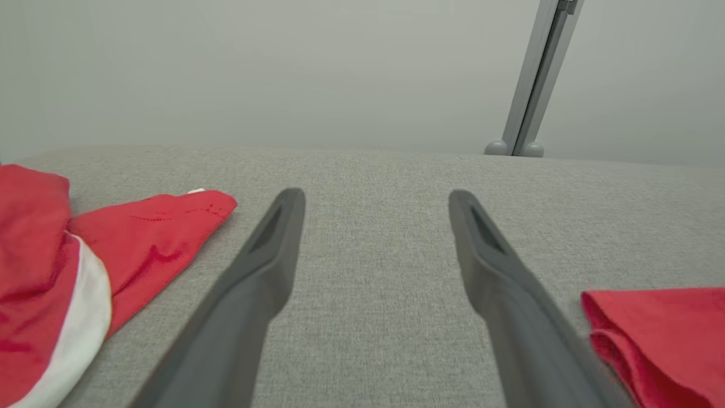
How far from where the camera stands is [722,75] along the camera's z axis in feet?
1.914

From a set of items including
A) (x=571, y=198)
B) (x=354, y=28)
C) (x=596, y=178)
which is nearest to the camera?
(x=571, y=198)

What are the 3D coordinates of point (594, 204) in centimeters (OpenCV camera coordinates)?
(20.0, 0.1, 31.3)

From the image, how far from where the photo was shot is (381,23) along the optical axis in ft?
1.867

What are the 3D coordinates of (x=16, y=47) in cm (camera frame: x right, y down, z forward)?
(-56.8, -25.6, 61.4)

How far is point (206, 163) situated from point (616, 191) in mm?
384

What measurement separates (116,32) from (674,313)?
768mm

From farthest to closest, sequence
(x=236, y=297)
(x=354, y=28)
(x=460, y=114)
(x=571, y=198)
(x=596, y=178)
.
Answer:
1. (x=460, y=114)
2. (x=354, y=28)
3. (x=596, y=178)
4. (x=571, y=198)
5. (x=236, y=297)

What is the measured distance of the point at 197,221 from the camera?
0.256 metres

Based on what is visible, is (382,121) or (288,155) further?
(382,121)

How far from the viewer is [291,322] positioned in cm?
21.2

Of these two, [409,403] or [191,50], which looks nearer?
[409,403]

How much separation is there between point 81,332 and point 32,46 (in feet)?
2.181

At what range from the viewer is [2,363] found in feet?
0.562

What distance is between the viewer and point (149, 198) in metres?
0.290

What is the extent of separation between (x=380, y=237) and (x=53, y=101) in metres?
0.716

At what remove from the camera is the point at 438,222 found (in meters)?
0.286

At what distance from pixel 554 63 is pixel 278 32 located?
1.492 ft

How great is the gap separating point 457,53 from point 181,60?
1.482 feet

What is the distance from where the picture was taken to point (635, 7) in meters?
0.534

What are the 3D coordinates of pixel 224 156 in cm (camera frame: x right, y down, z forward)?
(-13.4, -4.6, 37.5)

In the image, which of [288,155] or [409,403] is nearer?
[409,403]

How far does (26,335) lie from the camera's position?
17.8 centimetres
